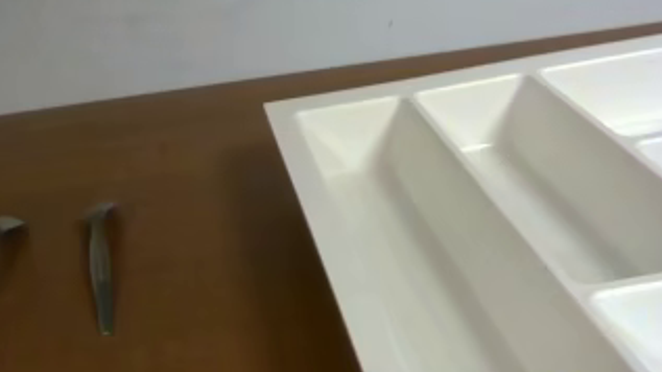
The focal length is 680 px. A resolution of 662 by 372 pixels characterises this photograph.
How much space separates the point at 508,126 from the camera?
1.575 ft

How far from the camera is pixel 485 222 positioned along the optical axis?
1.199 feet

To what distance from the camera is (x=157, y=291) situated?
0.375 m

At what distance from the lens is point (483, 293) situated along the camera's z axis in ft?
1.192

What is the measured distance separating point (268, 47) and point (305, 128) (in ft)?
0.617

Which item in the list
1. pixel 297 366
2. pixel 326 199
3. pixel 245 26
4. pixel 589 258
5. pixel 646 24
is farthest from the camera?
pixel 646 24

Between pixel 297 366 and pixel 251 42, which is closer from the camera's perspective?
pixel 297 366

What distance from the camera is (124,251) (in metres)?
0.409

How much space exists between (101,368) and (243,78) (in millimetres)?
357

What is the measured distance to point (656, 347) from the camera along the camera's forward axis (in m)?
0.313

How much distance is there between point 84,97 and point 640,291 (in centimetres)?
48.6

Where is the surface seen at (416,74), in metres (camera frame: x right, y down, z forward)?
(0.071, -0.097, 0.609)

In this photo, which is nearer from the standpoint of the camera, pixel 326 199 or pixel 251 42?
pixel 326 199

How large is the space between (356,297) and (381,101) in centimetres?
19.7

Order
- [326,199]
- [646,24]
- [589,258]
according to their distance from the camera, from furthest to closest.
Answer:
[646,24]
[589,258]
[326,199]

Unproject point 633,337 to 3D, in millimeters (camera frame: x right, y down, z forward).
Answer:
(124, 63, 308)

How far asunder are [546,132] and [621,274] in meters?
0.112

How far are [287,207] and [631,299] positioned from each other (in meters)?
0.208

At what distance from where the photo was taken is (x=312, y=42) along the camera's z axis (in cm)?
62.0

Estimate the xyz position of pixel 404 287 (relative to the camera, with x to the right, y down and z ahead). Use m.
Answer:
(0.037, 0.055, 0.379)

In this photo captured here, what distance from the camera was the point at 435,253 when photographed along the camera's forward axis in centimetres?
40.2

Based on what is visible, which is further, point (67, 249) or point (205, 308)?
point (67, 249)

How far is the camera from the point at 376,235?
0.420m
